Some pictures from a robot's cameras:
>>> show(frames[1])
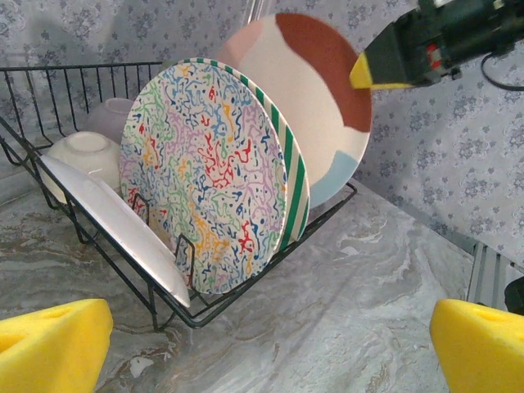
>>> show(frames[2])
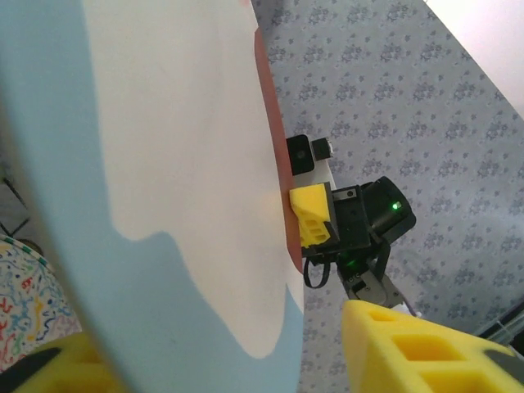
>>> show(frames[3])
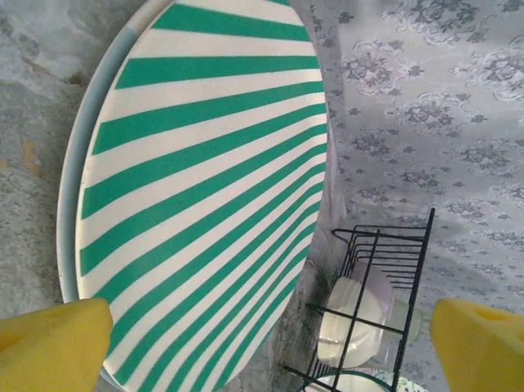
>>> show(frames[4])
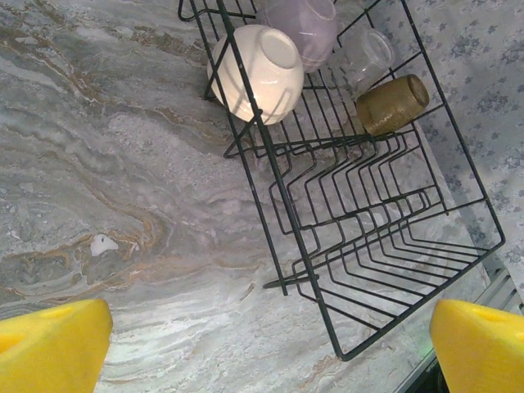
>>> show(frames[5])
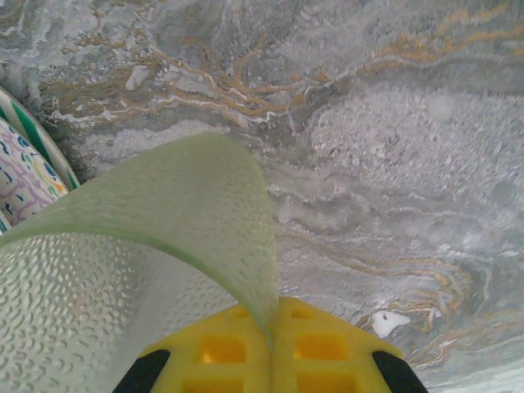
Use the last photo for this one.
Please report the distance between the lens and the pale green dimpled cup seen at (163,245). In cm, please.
6.1
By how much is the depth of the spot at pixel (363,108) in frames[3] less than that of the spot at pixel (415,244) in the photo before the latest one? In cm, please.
12.7
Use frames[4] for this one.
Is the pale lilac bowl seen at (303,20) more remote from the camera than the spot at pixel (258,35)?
Yes.
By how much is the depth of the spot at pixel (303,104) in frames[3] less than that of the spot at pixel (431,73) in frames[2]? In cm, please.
46.5
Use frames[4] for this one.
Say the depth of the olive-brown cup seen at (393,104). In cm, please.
43.9
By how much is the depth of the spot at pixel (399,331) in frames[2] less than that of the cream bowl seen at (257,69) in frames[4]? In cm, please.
25.4
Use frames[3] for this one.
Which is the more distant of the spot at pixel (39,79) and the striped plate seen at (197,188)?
striped plate seen at (197,188)
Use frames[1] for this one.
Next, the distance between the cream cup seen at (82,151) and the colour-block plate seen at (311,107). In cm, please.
29.0
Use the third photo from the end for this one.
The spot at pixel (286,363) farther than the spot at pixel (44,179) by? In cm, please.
27.0
